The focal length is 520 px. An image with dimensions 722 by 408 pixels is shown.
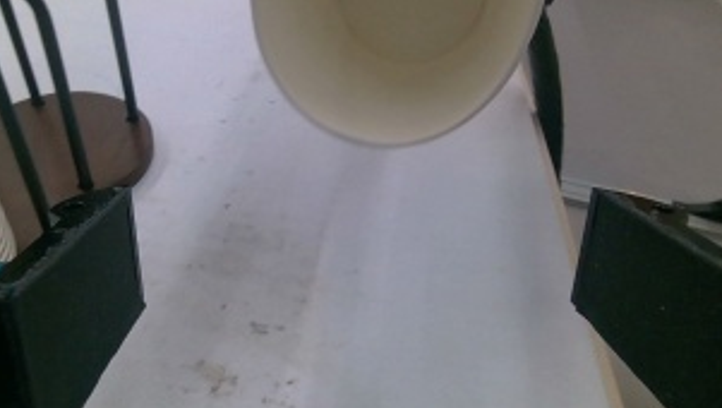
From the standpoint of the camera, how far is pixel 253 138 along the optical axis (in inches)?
13.60

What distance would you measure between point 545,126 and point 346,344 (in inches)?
10.01

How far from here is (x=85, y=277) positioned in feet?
0.252

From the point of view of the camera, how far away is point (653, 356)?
0.287ft

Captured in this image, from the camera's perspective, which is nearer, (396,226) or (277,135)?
(396,226)

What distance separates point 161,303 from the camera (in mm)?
242

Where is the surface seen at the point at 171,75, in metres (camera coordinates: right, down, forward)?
(-0.145, -0.098, 0.384)

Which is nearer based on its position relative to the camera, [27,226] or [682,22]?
[27,226]

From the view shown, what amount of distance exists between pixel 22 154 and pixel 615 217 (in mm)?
224

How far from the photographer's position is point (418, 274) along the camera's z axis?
28.3 centimetres

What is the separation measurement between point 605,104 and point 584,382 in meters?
1.668

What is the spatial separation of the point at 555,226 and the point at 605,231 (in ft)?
0.796

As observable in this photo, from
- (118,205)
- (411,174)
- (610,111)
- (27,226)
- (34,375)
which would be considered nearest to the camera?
(34,375)

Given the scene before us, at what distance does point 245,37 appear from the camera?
445 millimetres

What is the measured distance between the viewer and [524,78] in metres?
0.465

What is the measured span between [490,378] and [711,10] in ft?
9.517

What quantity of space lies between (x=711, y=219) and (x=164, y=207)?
1.428 metres

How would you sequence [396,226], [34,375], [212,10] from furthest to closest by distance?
[212,10] → [396,226] → [34,375]

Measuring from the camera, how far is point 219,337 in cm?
23.5

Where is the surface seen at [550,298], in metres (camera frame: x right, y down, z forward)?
(0.099, 0.050, 0.286)

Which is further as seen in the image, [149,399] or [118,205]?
[149,399]

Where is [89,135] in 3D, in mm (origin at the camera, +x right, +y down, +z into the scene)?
(-165, -42, 302)

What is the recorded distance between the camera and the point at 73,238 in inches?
2.95
